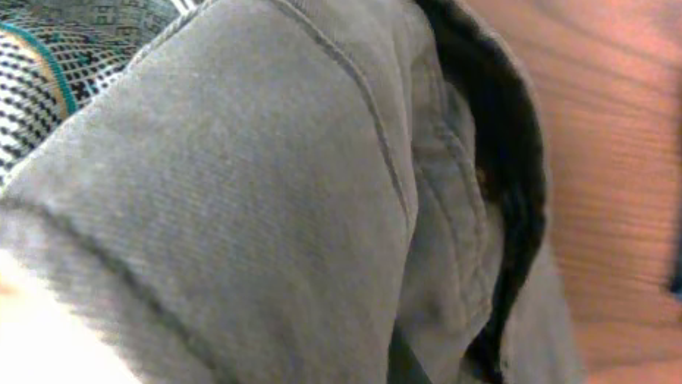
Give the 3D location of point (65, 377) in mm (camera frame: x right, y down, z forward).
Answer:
(-147, 99, 253)

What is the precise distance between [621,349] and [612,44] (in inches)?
7.79

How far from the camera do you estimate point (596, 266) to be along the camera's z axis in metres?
0.304

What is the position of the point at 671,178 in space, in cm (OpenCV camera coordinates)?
(21.7, -1.0, 31.8)

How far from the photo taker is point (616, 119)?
317mm

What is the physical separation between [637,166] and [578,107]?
5.4cm

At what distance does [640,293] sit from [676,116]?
0.401 feet

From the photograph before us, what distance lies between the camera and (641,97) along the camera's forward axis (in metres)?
0.321

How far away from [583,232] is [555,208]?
2.3 centimetres

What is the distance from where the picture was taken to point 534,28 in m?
0.315

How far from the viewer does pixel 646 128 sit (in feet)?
1.046

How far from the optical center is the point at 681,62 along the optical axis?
1.078ft

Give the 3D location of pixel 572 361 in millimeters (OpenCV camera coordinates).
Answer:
(137, 100, 292)

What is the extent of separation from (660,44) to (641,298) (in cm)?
17.3

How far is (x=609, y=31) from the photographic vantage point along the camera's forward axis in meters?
0.323

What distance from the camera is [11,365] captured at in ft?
0.820

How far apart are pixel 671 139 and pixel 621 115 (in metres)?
0.038

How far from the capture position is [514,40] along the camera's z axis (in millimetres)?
312
